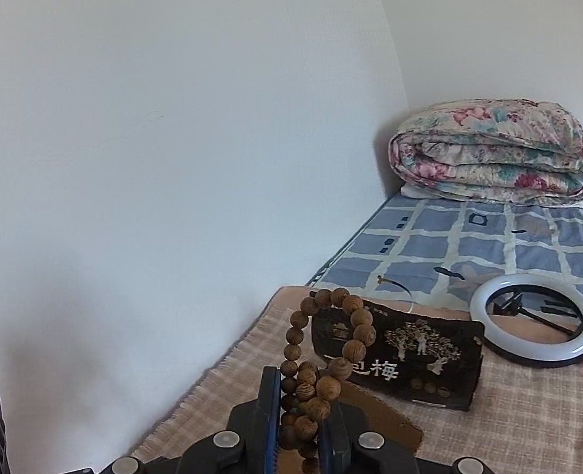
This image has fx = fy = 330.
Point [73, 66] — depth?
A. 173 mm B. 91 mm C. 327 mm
C
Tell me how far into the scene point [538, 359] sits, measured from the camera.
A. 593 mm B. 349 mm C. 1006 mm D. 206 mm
B
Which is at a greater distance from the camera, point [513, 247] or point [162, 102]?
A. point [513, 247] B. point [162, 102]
A
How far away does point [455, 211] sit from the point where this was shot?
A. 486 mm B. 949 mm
B
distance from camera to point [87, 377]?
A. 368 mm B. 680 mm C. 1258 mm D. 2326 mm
A
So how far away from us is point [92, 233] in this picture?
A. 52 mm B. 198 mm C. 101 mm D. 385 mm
D
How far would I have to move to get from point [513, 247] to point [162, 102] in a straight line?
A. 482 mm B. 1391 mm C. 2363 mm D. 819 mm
D
